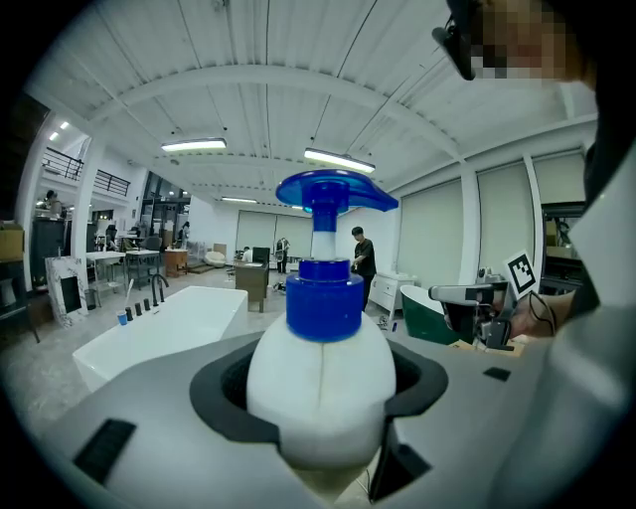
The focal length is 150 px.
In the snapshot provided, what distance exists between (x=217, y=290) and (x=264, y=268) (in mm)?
906

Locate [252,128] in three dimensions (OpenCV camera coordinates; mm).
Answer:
(-1060, -2001, 1827)

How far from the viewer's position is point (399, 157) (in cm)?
226.0

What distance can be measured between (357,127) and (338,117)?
0.324 meters

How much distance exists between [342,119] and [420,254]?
2.765 meters

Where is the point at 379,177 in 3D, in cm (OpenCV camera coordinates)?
(136.8, -184.1, 315.9)

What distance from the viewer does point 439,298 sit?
0.215 meters

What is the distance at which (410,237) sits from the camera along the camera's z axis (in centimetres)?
302.9

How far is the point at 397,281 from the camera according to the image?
2506 mm

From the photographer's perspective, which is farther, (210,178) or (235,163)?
(210,178)

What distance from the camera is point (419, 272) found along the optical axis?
2.717 meters

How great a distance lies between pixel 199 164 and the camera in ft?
7.856

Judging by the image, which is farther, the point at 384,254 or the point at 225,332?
the point at 384,254

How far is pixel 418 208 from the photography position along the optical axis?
283.0 centimetres

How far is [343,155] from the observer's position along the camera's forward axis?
215.0 cm

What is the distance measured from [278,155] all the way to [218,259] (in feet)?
15.882

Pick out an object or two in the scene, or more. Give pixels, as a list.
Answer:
- bathtub (159,322)

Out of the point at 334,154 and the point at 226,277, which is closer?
the point at 334,154
